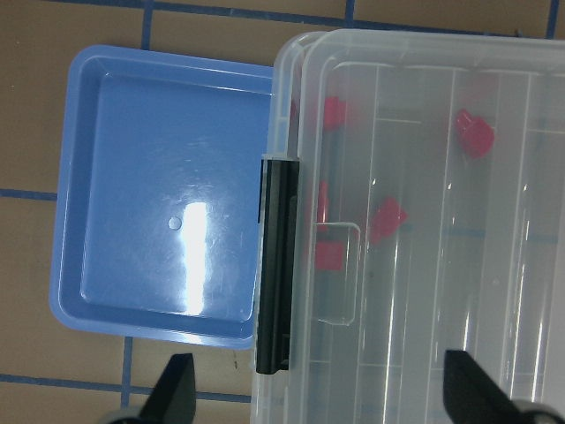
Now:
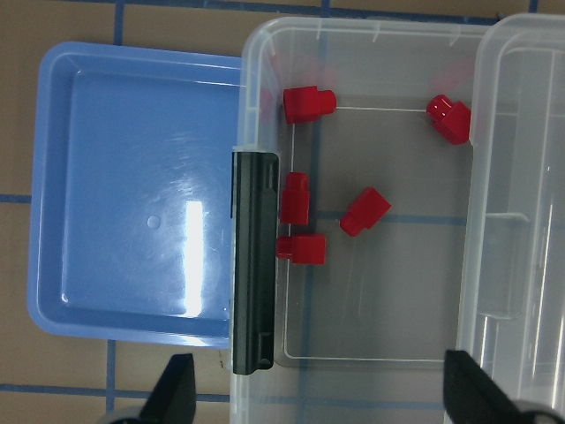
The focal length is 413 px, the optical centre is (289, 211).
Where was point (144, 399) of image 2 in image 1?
hidden
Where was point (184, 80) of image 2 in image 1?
[210, 86]
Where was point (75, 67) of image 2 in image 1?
[103, 70]
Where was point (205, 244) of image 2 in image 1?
[224, 246]
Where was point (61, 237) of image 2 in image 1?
[84, 235]
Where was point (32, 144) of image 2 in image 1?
[58, 143]
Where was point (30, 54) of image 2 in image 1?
[60, 56]
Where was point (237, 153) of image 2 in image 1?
[266, 160]
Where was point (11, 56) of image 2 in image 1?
[41, 57]
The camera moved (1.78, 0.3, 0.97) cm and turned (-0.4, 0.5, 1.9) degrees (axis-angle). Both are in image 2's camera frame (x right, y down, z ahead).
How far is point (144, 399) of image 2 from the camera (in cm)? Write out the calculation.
Match in image 1: hidden, so can't triangulate
Estimated depth ≈ 50.0 cm
